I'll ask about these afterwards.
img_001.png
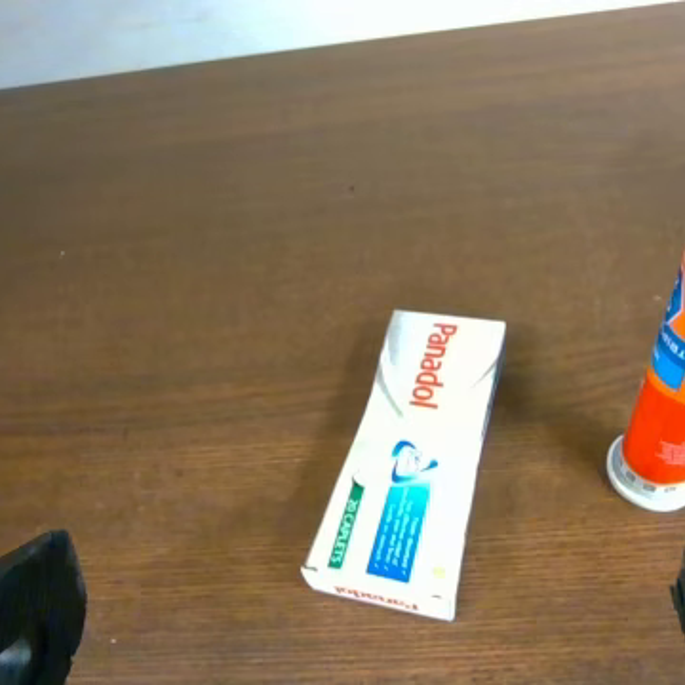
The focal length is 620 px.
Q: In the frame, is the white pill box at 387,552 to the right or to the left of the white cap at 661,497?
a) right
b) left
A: b)
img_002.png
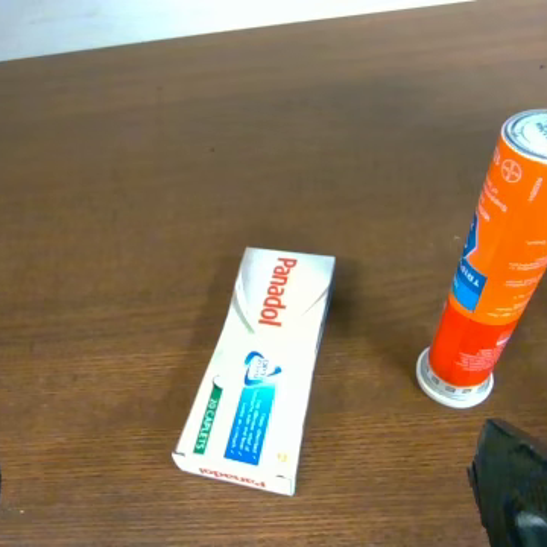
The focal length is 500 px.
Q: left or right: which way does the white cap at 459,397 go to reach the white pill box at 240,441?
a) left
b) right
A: a)
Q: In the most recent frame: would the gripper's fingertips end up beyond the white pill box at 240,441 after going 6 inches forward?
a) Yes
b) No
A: a)
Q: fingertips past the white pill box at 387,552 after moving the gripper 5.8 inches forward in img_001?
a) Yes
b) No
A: a)
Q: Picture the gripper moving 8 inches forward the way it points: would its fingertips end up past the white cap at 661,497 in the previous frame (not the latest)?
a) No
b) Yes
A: b)
